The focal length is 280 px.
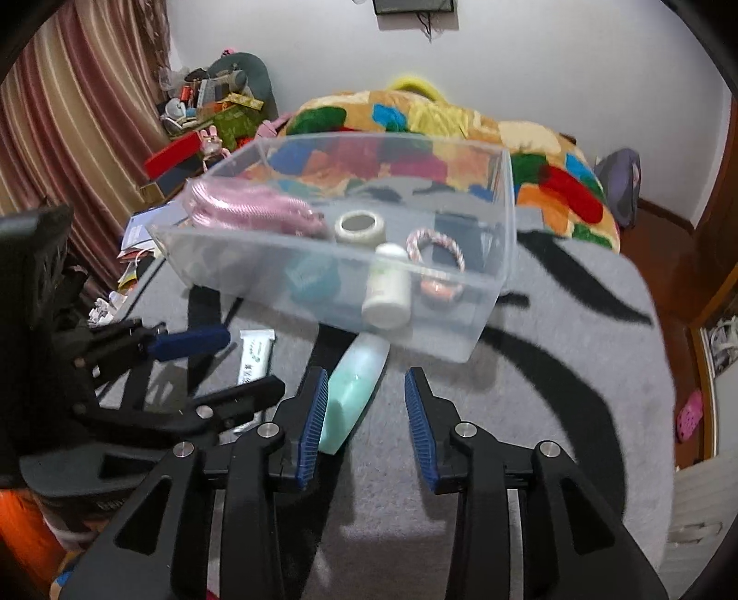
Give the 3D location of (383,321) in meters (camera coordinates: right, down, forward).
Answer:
(0.011, 0.008, 0.152)

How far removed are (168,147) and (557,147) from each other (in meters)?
1.380

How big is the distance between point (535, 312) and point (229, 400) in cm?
19.0

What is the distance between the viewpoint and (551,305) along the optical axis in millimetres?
170

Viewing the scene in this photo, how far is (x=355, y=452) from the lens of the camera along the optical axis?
135 millimetres

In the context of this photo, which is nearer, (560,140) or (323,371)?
(323,371)

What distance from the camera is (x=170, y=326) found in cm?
20.7

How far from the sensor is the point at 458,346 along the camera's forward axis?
0.480ft

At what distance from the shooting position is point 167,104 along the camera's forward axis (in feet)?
3.944

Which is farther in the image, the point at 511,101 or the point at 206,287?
the point at 511,101

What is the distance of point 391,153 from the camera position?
221mm

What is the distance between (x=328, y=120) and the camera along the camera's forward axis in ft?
1.944

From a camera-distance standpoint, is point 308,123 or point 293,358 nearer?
point 293,358

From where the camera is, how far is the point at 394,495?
0.386 ft

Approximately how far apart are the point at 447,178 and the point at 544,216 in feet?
1.018

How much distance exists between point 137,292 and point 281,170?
0.212m

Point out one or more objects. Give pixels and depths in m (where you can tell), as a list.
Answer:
- white tape roll (360, 226): 0.216 m
- braided pink-and-white bracelet (436, 247)
- mint-green plastic bottle (355, 393): 0.144 m
- clear plastic storage bin (503, 277)
- white pill bottle (388, 289): 0.129 m

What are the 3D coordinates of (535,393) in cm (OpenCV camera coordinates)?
(9.9, 4.9, 13.6)
